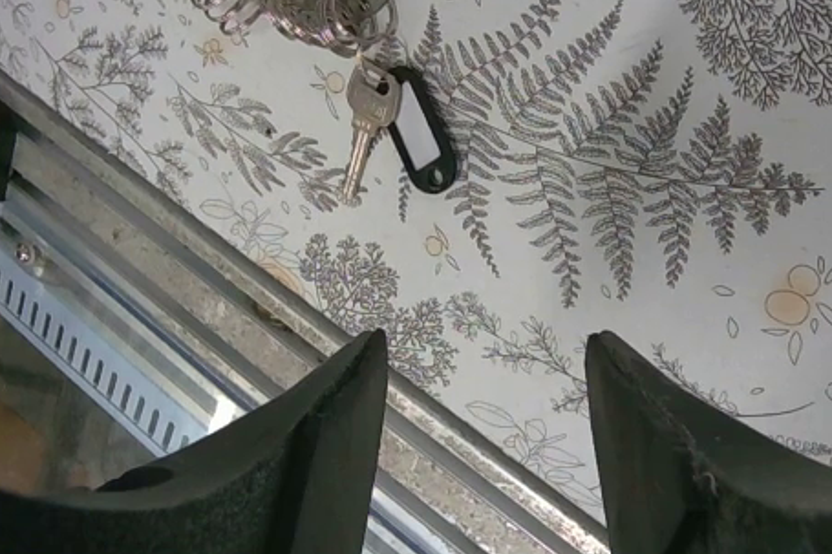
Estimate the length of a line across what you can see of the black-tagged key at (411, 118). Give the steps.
Real size ~ 4.8 cm
Edges: (389, 69), (443, 189)
Size in the image = sqrt((443 - 389)**2 + (189 - 69)**2) = 132 px
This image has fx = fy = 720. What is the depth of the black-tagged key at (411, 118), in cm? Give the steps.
Depth = focal length * real size / size in the image = 720 * 4.8 / 132 = 26.2 cm
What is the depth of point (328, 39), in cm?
26.9
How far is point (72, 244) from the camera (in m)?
0.364
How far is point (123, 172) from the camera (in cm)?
33.7
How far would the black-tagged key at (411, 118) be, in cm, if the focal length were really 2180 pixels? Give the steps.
Depth = focal length * real size / size in the image = 2180 * 4.8 / 132 = 79.3 cm
